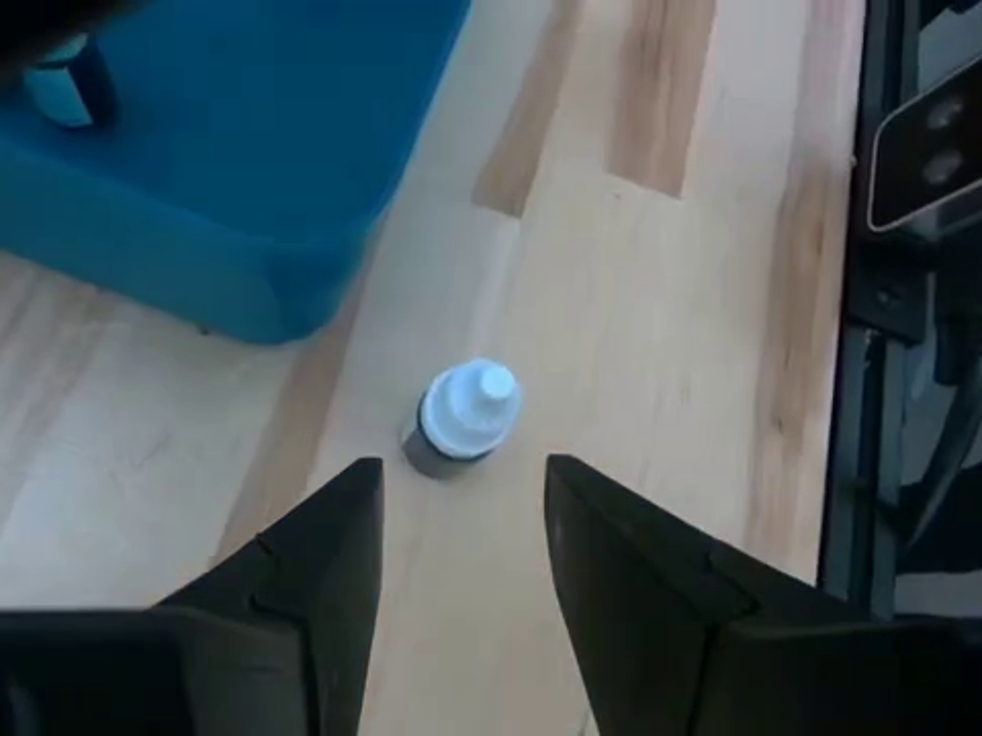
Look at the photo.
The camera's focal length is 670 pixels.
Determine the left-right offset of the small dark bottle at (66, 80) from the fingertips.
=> 9.2cm to the left
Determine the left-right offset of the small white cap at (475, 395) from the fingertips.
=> 0.2cm to the right
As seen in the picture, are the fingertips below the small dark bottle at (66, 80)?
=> yes
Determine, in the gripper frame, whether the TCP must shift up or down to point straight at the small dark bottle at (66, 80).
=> up
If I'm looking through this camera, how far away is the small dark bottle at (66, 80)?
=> 15.6cm
